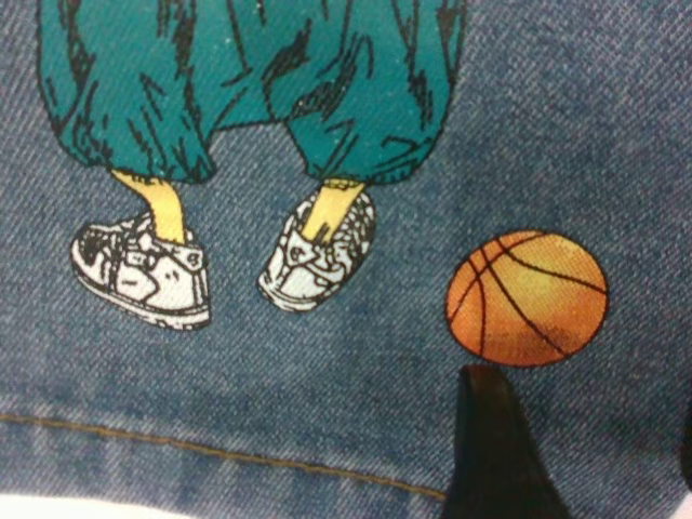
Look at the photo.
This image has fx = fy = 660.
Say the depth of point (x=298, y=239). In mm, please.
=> Roughly 117 millimeters.
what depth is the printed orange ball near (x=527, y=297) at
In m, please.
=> That's 0.119 meters.
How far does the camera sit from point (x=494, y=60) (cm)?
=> 10.1 centimeters from the camera.
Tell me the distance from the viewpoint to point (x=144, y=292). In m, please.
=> It's roughly 0.122 meters from the lens.
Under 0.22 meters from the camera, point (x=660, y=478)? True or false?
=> True
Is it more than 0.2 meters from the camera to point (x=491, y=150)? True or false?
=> False
